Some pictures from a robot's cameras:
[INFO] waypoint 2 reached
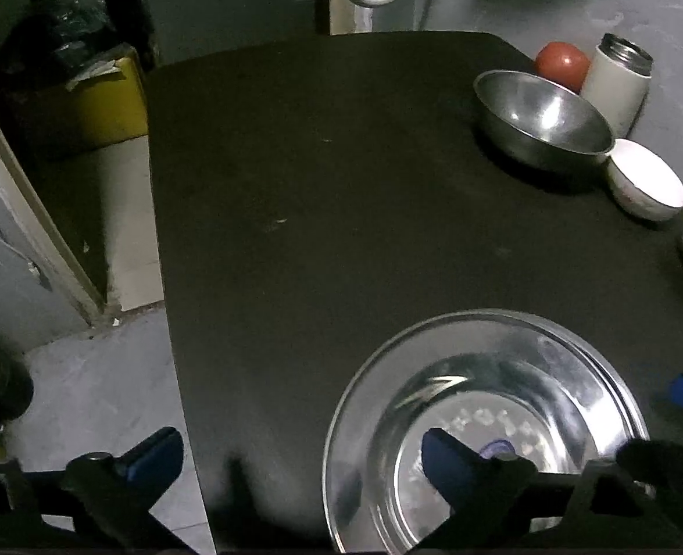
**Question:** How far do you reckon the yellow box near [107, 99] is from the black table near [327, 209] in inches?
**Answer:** 59.9 inches

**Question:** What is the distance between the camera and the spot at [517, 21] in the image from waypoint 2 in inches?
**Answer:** 19.8 inches

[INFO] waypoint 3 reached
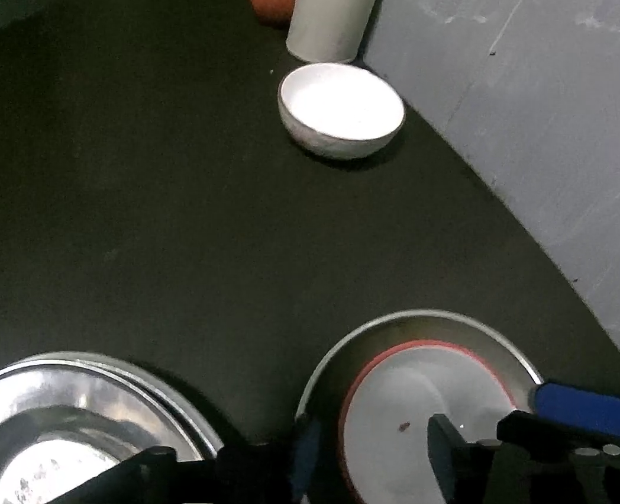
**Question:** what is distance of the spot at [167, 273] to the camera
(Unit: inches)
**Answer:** 9.7 inches

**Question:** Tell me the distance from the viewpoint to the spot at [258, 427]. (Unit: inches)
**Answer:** 8.2 inches

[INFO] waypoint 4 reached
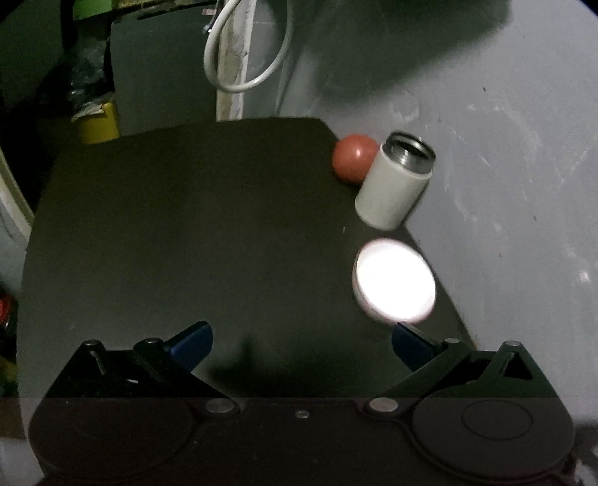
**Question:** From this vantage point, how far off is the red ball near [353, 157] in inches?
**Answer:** 13.1 inches

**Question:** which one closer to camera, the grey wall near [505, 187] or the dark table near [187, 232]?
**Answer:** the grey wall

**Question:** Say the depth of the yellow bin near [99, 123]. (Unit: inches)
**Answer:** 43.3 inches

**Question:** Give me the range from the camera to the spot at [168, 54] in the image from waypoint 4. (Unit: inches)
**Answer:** 26.7 inches

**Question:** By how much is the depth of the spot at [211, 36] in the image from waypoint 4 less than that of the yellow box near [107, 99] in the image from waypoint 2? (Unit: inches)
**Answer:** 39.9 inches

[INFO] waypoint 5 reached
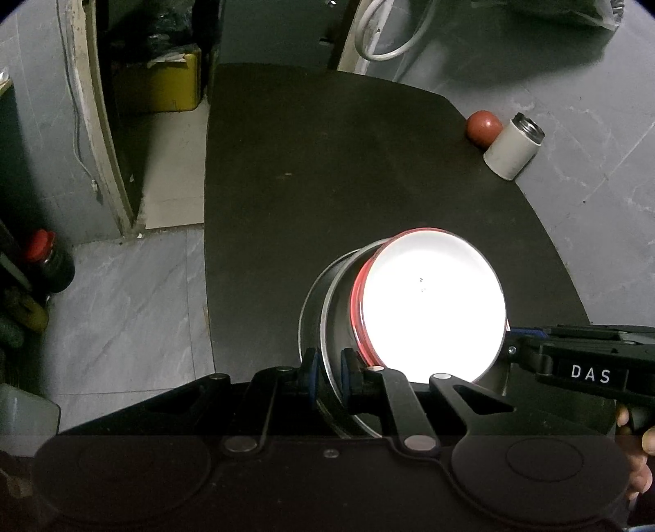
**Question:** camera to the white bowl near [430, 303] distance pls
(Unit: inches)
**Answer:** 6.5 inches

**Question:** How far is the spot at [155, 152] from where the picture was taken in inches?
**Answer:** 48.3 inches

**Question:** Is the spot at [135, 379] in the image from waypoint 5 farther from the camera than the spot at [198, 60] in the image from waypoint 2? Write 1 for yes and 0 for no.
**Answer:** 1

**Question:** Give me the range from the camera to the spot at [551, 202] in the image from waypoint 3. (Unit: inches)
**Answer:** 11.4 inches

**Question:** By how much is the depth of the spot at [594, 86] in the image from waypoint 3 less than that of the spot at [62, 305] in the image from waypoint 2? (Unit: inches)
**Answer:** 29.4 inches

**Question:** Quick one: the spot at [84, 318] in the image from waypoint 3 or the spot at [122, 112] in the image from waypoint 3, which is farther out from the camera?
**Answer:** the spot at [122, 112] in the image from waypoint 3

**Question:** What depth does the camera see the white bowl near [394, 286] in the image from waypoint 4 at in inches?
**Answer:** 10.2 inches

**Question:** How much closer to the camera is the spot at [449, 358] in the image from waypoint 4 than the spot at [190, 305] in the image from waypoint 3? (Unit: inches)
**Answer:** 6.0 inches

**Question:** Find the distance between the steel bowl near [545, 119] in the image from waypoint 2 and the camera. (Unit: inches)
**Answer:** 13.8 inches

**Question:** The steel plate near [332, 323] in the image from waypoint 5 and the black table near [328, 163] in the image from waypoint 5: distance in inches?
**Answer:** 9.0 inches

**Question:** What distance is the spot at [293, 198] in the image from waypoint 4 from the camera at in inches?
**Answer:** 13.4 inches

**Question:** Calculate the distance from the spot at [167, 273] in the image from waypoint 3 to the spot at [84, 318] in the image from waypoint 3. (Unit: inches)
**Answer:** 2.2 inches

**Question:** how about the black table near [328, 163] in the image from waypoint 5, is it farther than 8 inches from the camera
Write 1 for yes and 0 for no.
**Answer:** 1

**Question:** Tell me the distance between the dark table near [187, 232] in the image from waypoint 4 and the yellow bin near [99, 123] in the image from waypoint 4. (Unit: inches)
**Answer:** 57.0 inches

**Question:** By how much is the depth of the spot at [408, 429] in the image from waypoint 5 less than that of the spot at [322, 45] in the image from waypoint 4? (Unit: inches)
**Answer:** 13.7 inches

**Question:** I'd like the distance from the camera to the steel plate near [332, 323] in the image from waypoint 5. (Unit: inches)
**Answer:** 6.2 inches

